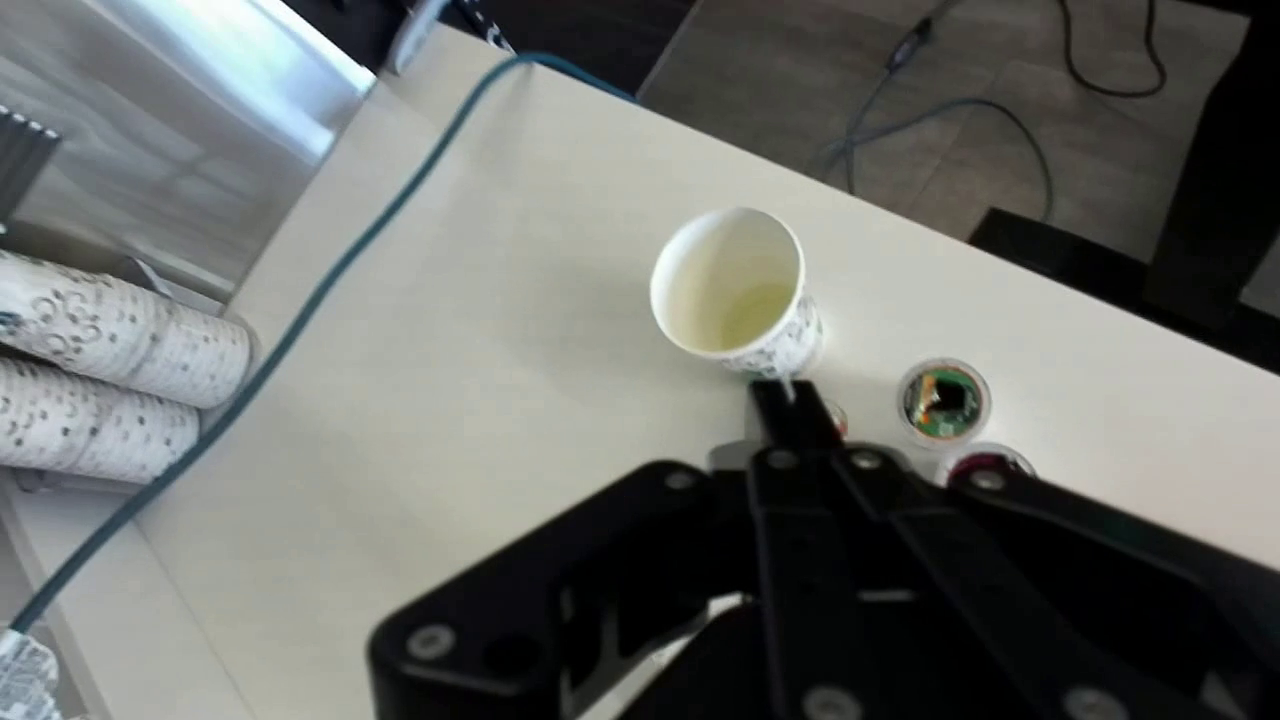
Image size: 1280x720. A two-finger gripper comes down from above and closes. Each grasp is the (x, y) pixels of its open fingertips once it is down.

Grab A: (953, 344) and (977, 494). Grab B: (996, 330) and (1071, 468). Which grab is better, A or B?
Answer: A

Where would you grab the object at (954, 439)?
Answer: [[891, 439], [1014, 404]]

